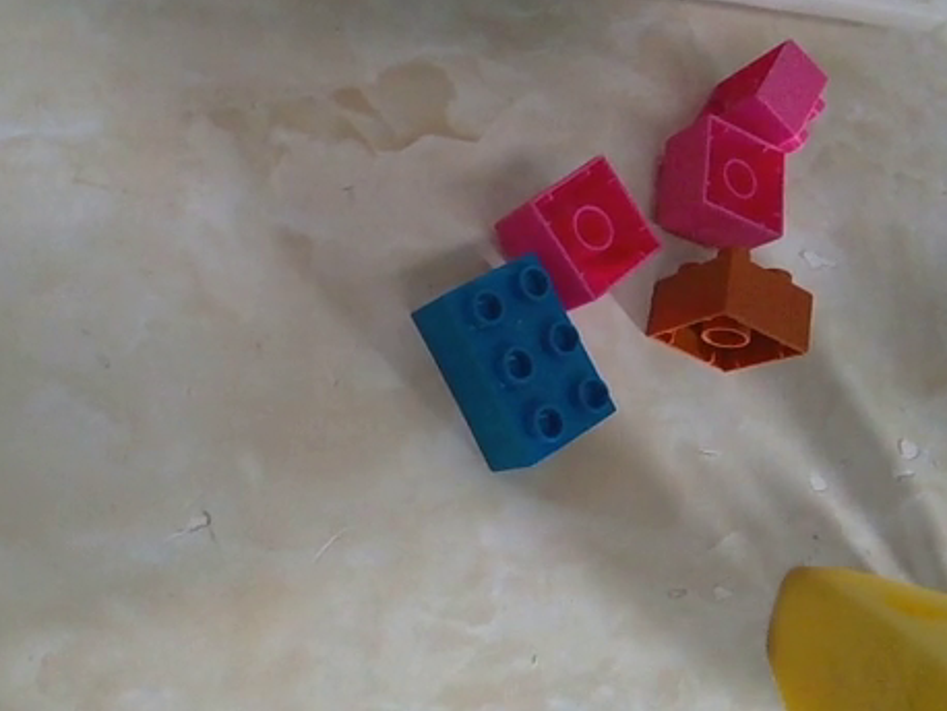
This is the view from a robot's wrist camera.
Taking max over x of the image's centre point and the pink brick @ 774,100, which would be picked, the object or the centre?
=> The object.
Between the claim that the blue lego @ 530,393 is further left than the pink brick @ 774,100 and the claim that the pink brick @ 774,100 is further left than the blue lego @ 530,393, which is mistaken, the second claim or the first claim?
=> The second claim.
